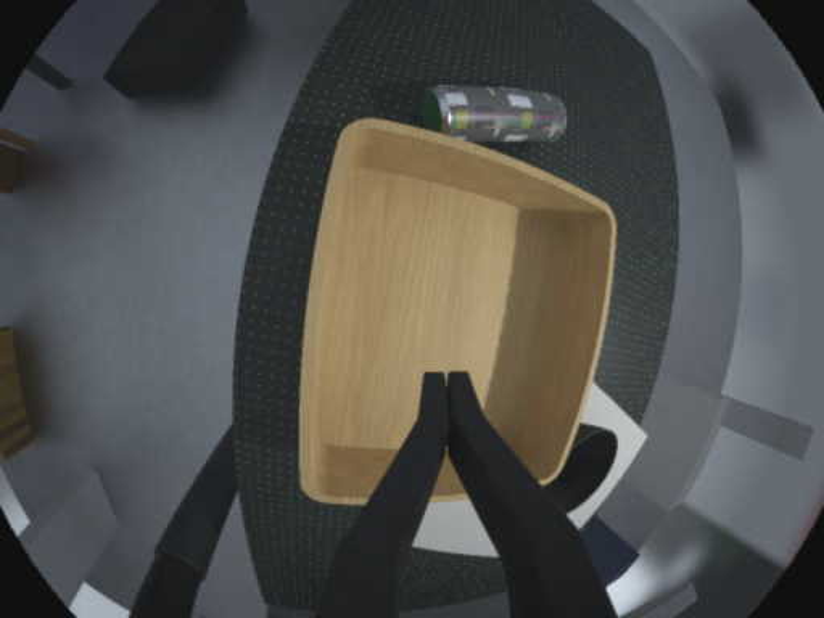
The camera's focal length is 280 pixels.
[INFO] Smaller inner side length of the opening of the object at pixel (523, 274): 21.0 centimeters
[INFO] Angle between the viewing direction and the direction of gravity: 14°
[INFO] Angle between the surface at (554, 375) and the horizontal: 90°
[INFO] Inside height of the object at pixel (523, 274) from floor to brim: 6.9 centimeters
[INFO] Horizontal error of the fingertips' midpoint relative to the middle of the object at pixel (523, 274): 5.1 centimeters
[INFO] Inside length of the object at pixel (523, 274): 24.0 centimeters
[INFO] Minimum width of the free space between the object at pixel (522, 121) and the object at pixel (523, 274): 2.4 centimeters
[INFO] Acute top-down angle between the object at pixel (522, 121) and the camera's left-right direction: 15°
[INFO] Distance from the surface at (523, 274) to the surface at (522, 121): 14.1 centimeters
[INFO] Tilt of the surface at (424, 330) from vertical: 90°
